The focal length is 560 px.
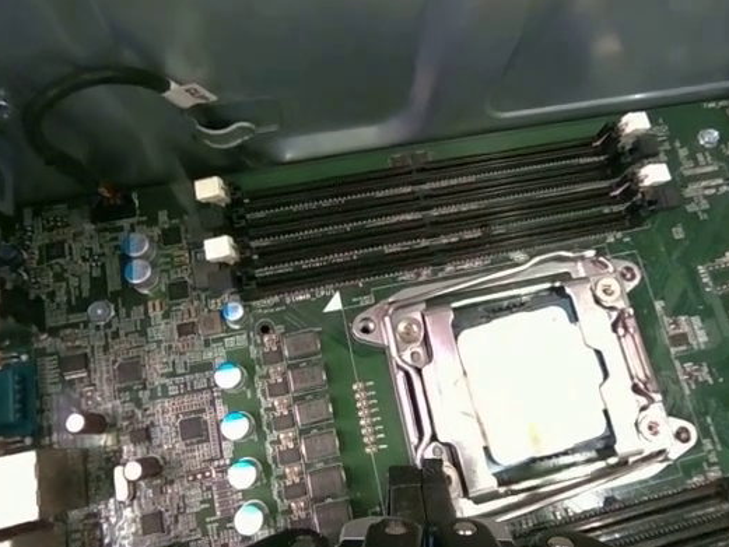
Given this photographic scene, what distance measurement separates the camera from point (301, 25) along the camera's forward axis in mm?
140

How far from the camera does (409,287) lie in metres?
0.187

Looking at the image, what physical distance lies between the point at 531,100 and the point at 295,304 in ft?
0.357

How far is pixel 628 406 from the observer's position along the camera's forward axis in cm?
17.3

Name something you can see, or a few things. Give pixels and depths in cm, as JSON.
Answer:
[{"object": "motherboard", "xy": [151, 392], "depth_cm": 17.3}, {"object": "cpu cover", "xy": [634, 350], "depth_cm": 17.9}]

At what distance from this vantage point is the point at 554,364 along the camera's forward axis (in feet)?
0.568

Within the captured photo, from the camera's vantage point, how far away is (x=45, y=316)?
0.177 m

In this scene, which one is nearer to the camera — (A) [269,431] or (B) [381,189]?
(A) [269,431]

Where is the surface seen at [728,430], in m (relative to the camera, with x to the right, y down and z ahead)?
(0.121, 0.052, 0.179)

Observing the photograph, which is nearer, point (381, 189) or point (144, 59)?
point (144, 59)

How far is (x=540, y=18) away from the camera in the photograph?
152 mm

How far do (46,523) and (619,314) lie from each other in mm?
180

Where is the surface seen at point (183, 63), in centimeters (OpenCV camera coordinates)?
(-4.7, -5.5, 14.6)

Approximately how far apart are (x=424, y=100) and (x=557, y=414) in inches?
4.30

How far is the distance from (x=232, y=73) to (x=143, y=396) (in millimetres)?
100

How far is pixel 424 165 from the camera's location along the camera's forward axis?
196mm

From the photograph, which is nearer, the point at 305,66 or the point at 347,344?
the point at 305,66

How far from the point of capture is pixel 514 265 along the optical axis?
189 millimetres
